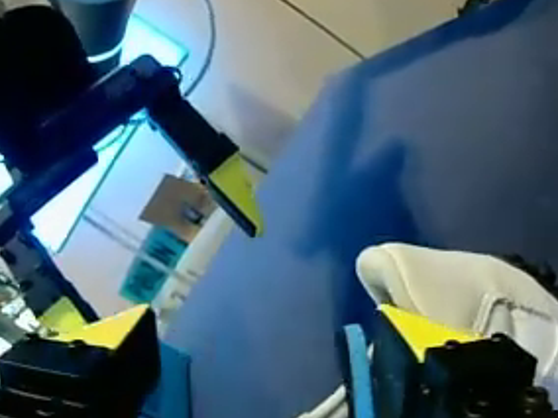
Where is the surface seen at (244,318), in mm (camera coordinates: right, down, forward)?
(-46, 153, 561)

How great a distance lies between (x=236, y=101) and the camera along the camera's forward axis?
82.19 inches

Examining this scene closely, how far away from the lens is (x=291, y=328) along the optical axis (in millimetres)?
426

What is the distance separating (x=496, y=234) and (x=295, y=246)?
0.335m

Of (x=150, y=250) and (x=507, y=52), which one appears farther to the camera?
(x=150, y=250)

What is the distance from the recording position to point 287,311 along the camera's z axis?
462 millimetres

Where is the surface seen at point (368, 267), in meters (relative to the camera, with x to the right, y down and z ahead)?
(0.029, 0.020, 0.133)

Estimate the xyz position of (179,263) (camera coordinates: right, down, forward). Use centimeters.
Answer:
(-44.6, 25.6, 184.3)

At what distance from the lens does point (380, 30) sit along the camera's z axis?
6.987 ft

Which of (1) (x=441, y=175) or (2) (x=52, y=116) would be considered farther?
(1) (x=441, y=175)

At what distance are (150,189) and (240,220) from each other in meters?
1.616

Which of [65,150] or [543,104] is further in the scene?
[543,104]

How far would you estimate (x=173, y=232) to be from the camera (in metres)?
1.792

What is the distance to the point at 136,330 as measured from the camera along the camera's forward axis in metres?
0.098

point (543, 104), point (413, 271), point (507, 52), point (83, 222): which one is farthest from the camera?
point (83, 222)

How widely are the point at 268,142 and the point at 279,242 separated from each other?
1597 millimetres

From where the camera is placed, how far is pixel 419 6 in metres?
2.131

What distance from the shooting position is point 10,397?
0.207ft

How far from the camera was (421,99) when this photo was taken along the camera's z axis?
45.6cm

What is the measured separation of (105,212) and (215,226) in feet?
1.601

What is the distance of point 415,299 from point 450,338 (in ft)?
0.080

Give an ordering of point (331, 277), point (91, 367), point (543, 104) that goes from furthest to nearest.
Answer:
point (331, 277) → point (543, 104) → point (91, 367)

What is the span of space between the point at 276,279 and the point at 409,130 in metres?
0.257
